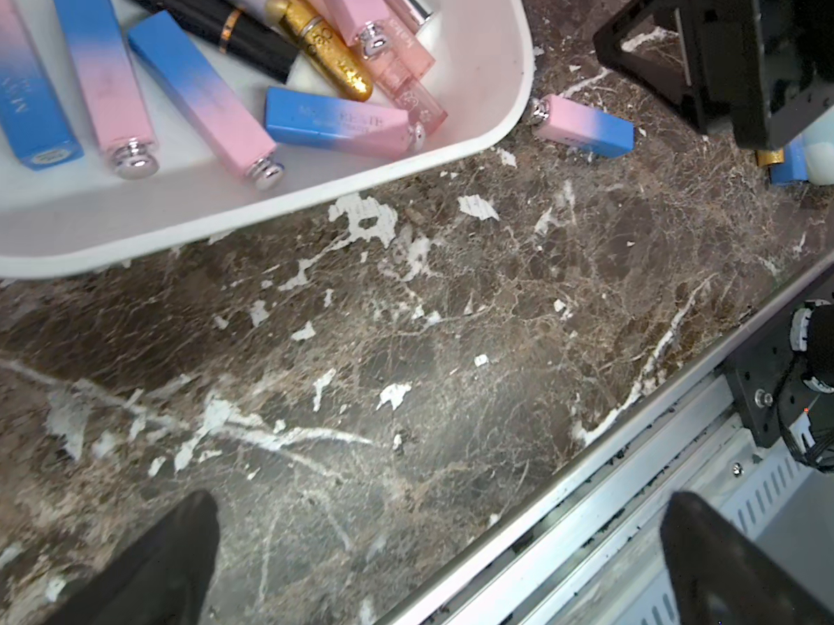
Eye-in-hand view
1. Viewed in portrait after a clockwise quarter-turn, does the lipstick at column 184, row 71 lie toward the bottom or top?
top
2. If you were aiming the camera, would you swing it left or right to put the lipstick dead centre?
left
